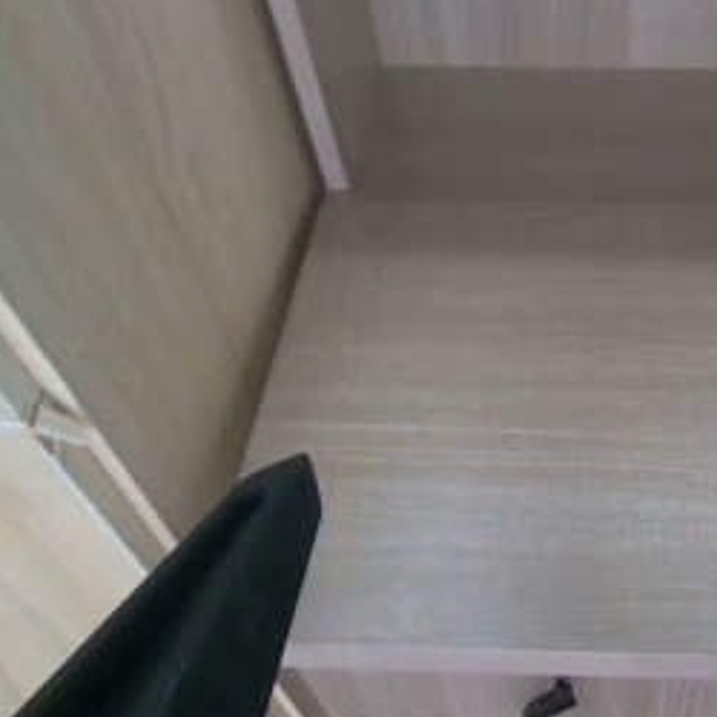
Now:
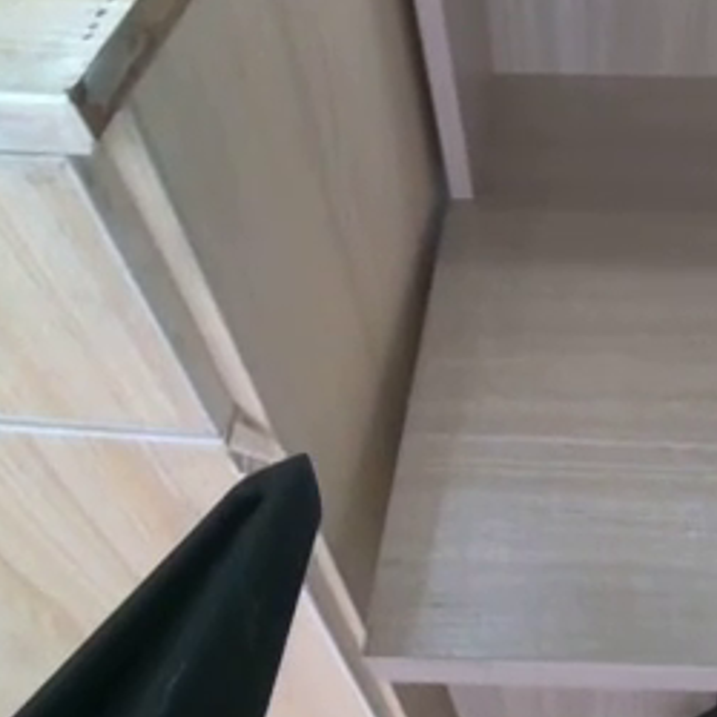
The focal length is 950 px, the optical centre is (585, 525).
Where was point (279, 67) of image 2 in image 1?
[79, 55]
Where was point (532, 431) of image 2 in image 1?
[381, 418]
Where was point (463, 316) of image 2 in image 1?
[326, 306]
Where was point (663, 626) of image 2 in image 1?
[491, 609]
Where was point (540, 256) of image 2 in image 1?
[409, 247]
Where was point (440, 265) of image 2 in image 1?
[308, 255]
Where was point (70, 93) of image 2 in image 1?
out of view
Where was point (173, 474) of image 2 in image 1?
out of view
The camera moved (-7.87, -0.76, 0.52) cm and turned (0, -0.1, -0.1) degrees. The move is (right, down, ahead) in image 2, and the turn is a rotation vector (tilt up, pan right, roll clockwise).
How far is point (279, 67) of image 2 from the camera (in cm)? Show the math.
In image 1: (79, 55)
Lens distortion: small
Corrected for the turn = (79, 55) rotated by (0, 0.1, 0.1) degrees = (82, 55)
Disparity in x = 82 - 279 = -197 px
Pixels from centre = 82 - 585 = -503 px
Depth = (focal length · move right - pixels from centre · move ahead) / disparity = (950 · (-7.87) - (-503) · 0.52) / (-197) = (-7476.5 - (-261.56)) / (-197) = -7214.94 / (-197) = 36.6 cm
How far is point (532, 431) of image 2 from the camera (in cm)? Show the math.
In image 1: (381, 418)
Lens distortion: small
Corrected for the turn = (381, 418) rotated by (0, 0.1, 0.1) degrees = (383, 418)
Disparity in x = 383 - 532 = -149 px
Pixels from centre = 383 - 585 = -202 px
Depth = (focal length · move right - pixels from centre · move ahead) / disparity = (950 · (-7.87) - (-202) · 0.52) / (-149) = (-7476.5 - (-105.04)) / (-149) = -7371.46 / (-149) = 49.5 cm
